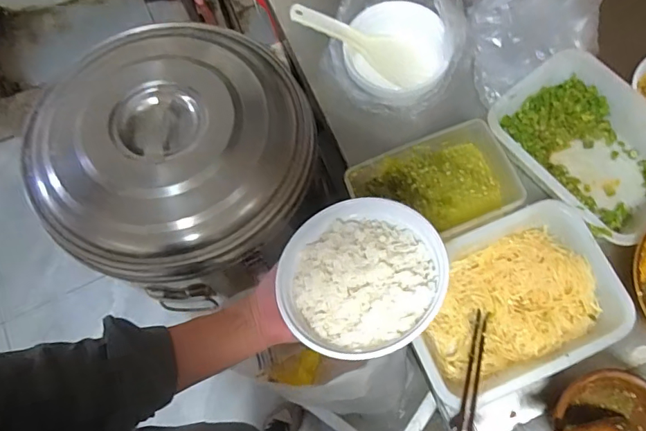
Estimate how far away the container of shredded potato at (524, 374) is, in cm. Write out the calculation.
Endpoints: (413, 349), (606, 257)
Physical size ≈ 29.0 cm
Size in pixels = √((606 - 413)² + (349 - 257)²) = 214 px
Focal length ≈ 460 px
Distance = focal length × physical size / size in pixels = 460 × 29.0 / 214 = 62.3 cm
